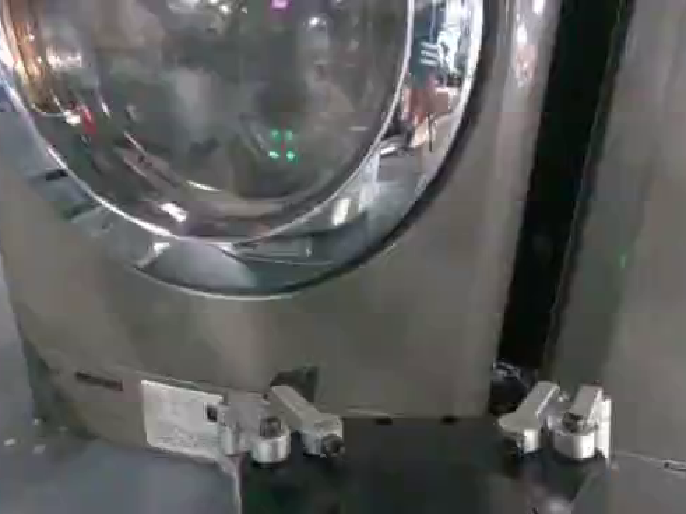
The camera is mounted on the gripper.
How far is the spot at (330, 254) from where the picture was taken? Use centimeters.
49.8 centimeters or so.

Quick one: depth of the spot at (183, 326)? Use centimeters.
Estimated at 58.4 centimeters.

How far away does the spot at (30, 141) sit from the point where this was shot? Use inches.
Maybe 22.4 inches.

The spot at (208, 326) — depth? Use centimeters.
It's 57.3 centimeters away.

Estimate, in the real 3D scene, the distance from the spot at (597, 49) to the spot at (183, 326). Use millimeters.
approx 546 millimeters

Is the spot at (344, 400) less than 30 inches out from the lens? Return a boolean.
true

